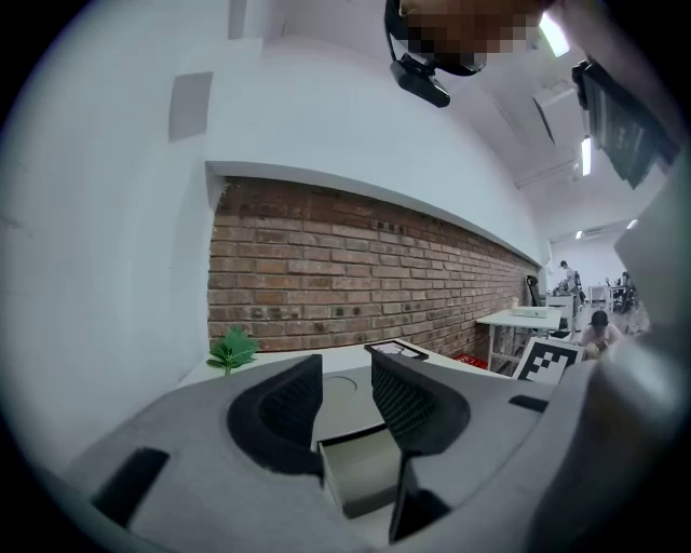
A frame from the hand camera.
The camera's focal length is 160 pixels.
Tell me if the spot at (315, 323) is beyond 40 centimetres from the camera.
yes

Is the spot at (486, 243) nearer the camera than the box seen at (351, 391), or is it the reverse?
the box seen at (351, 391)

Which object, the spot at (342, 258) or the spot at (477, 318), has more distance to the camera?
the spot at (477, 318)

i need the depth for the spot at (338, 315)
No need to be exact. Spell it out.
sixty-six centimetres

